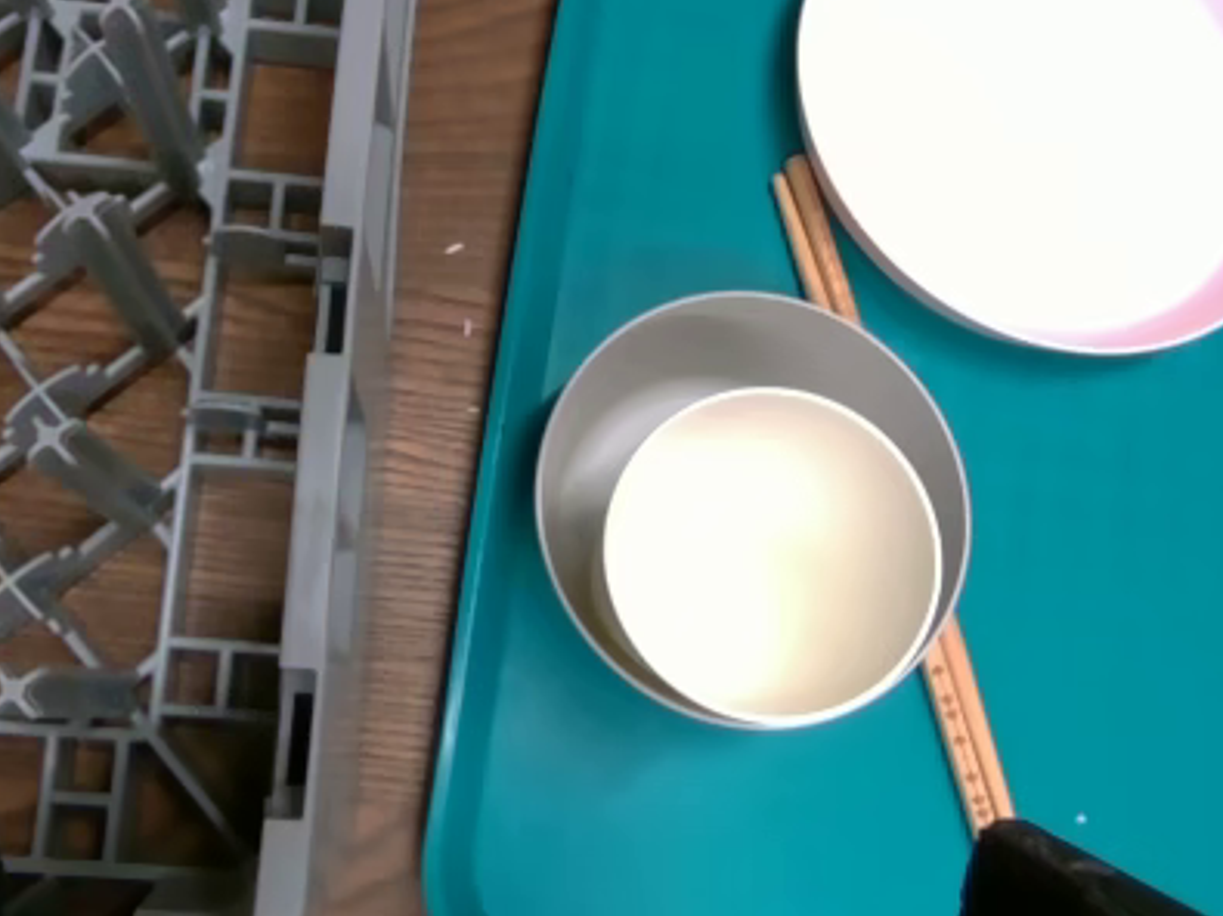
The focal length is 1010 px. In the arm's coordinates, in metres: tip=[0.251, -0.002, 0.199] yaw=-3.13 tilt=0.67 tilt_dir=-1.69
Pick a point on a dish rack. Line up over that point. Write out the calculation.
Dish rack: pixel (4, 134)
Going straight down, the gripper lands at: (409, 760)
Gap right in the image ≈ -0.120 m
Gap up in the image ≈ 0.172 m
Image right, in the arm's axes = (cos(yaw), sin(yaw)) = (cos(-3.13), sin(-3.13)) = (-1.000, -0.012)
Image up, in the arm's axes = (-sin(yaw), cos(yaw)) = (0.012, -1.000)
Move = gap right × image right + gap up × image up = -0.120 × (-1.000, -0.012) + 0.172 × (0.012, -1.000) = (0.122, -0.171) m
Target = tip + move = (0.251, -0.002) + (0.122, -0.171) = (0.373, -0.173) m
Distance to move = √(0.122² + (-0.171)²) = 0.210 m
Lined up before the move (within 0.02 m)? 0.210 ≥ 0.02, so no
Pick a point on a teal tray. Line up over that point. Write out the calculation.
Teal tray: pixel (692, 874)
Going straight down, the gripper lands at: (409, 760)
Gap right in the image ≈ 0.084 m
Gap up in the image ≈ -0.032 m
Image right, in the arm's axes = (cos(yaw), sin(yaw)) = (cos(-3.13), sin(-3.13)) = (-1.000, -0.012)
Image up, in the arm's axes = (-sin(yaw), cos(yaw)) = (0.012, -1.000)
Move = gap right × image right + gap up × image up = 0.084 × (-1.000, -0.012) + (-0.032) × (0.012, -1.000) = (-0.084, 0.031) m
Target = tip + move = (0.251, -0.002) + (-0.084, 0.031) = (0.167, 0.029) m
Distance to move = √((-0.084)² + 0.031²) = 0.090 m
Lined up before the move (within 0.02 m)? 0.090 ≥ 0.02, so no
